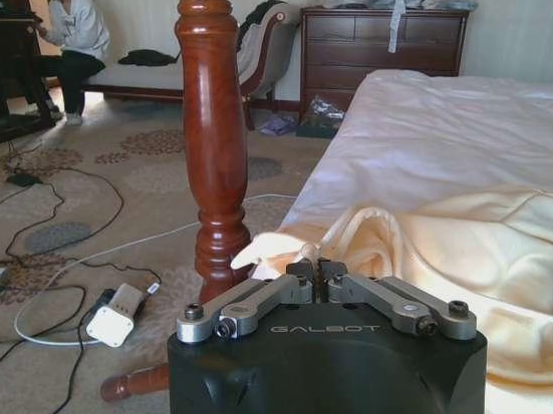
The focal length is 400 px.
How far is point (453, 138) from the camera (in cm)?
75.8
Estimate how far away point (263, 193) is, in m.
1.98
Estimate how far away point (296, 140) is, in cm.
280.4
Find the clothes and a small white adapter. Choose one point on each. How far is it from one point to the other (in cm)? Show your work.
Clothes: pixel (450, 254), depth ≈ 26.9 cm
Small white adapter: pixel (116, 314), depth ≈ 104.3 cm
Offset in the image plane ≈ 65.0 cm
Depth offset = 104.3 - 26.9 = 77.4 cm
Total distance = √(offset in the image plane² + depth offset²) = √(65.0² + 77.4²) = 101.1 cm
